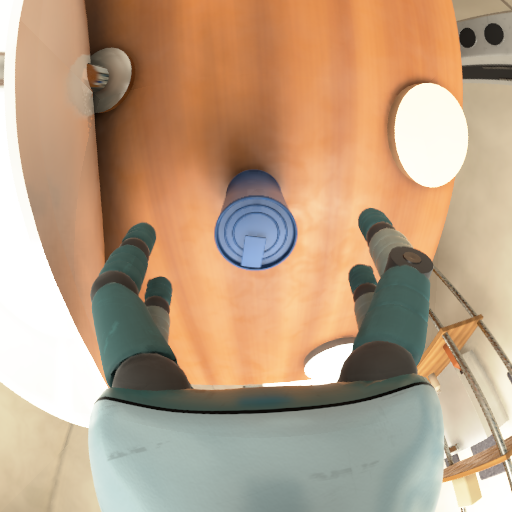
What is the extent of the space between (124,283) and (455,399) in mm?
1391

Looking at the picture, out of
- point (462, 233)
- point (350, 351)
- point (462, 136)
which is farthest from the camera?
point (462, 233)

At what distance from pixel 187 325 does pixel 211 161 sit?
0.230 metres

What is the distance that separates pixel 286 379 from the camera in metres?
0.413

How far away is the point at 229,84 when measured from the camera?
0.161 meters

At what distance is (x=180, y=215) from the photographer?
0.227 meters

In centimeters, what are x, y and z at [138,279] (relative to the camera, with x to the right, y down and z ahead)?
(-4.6, 0.9, 8.2)

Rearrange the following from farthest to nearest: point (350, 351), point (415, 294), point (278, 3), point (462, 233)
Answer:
point (462, 233) > point (350, 351) > point (278, 3) > point (415, 294)

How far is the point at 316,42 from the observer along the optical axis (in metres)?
0.138

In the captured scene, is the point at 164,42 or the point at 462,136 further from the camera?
the point at 462,136

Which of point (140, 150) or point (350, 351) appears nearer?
point (140, 150)

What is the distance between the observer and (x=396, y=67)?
14.3cm

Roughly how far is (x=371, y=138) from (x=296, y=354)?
0.335 meters

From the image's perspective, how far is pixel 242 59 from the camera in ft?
0.488

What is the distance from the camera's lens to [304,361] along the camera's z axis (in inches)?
14.60

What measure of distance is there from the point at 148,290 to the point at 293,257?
0.561ft

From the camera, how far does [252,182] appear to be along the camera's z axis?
0.164 meters

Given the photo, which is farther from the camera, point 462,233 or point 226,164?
point 462,233

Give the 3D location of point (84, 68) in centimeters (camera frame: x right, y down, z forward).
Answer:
(-12.6, -13.8, 9.5)

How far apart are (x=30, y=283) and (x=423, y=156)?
0.585 meters

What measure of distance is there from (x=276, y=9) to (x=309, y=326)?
38.5 centimetres

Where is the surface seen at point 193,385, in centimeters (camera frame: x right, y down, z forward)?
(-65.1, 134.9, 209.2)

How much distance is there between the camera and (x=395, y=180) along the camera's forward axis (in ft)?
0.686
